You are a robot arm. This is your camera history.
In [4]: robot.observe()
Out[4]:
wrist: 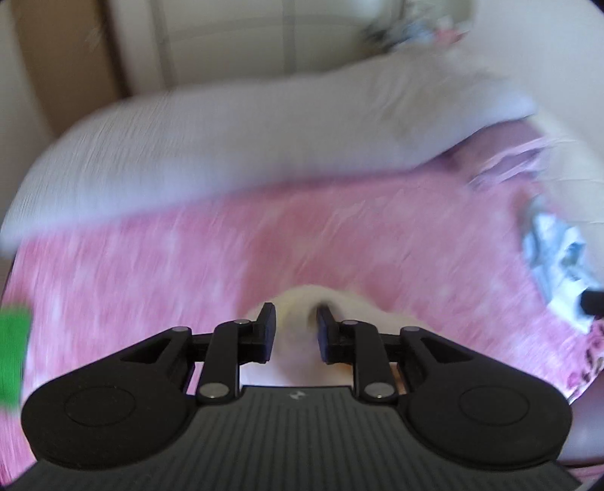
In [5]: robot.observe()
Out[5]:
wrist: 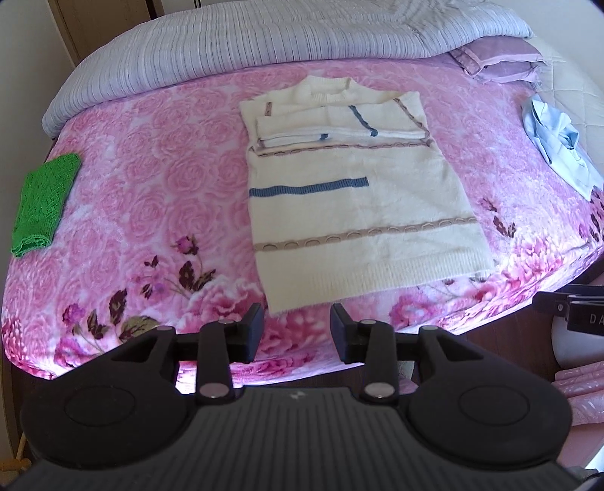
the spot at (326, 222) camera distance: 485 millimetres
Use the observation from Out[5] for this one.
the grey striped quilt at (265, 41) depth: 703 millimetres
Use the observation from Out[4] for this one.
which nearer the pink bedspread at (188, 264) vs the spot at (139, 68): The pink bedspread at (188, 264)
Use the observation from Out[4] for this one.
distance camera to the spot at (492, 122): 793 millimetres
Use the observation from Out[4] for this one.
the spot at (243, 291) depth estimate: 644 millimetres
